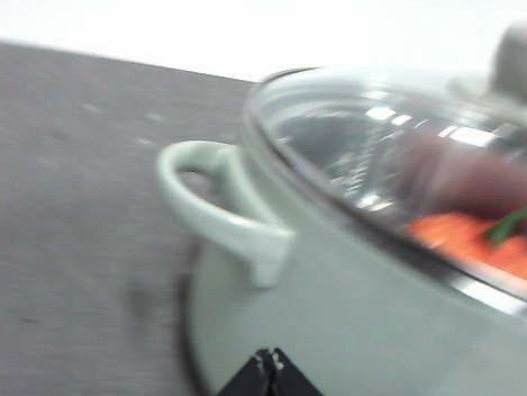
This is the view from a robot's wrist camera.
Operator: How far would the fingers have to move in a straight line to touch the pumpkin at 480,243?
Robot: About 0.165 m from the pumpkin at 480,243.
